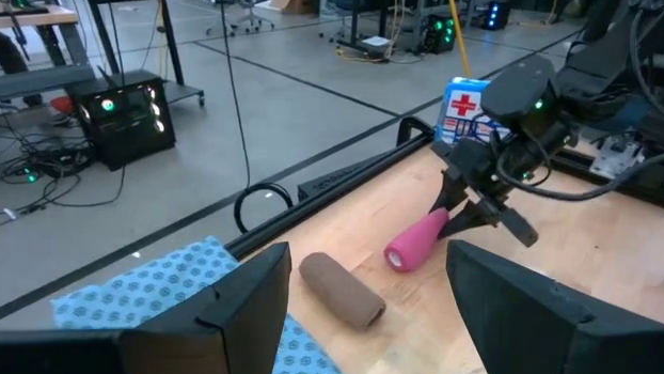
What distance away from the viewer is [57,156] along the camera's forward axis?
225.2 cm

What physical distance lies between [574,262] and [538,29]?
21.285ft

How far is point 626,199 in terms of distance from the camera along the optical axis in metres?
0.58

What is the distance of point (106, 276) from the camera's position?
1518 mm

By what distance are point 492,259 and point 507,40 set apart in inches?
243.31

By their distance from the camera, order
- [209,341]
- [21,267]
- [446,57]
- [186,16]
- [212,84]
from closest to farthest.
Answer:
[209,341] < [21,267] < [212,84] < [446,57] < [186,16]

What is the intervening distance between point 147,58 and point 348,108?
7.364 ft

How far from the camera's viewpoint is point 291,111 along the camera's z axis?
10.128ft

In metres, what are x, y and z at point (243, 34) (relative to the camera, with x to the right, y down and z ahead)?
(-1.376, -2.374, 5.424)

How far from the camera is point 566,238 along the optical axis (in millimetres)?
497

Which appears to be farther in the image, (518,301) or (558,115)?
(558,115)

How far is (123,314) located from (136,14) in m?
6.08

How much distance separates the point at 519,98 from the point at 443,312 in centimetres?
24.8

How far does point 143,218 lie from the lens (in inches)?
72.64

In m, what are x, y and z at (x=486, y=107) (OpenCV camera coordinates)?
(0.171, -0.088, 0.380)

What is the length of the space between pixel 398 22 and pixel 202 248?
16.753ft

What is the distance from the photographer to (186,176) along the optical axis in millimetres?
2190

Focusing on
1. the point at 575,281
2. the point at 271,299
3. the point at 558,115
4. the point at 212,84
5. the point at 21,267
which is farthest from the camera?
the point at 212,84

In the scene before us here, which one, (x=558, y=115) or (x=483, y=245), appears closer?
(x=558, y=115)

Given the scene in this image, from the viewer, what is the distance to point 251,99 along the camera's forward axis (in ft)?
10.74

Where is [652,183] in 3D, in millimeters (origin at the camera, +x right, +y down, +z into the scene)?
(546, -6, 572)

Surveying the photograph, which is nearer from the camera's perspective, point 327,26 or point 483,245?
point 483,245

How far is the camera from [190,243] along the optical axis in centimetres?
170.4
